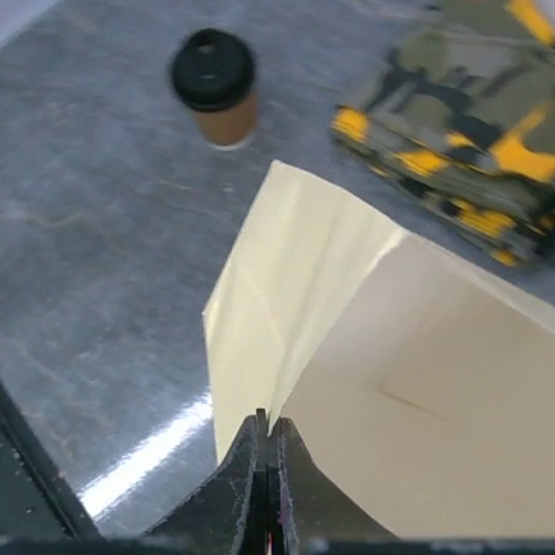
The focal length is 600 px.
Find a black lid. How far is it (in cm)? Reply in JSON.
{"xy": [211, 69], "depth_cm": 57.5}
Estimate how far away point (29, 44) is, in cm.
74.9
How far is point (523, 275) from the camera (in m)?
0.59
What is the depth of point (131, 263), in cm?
64.2
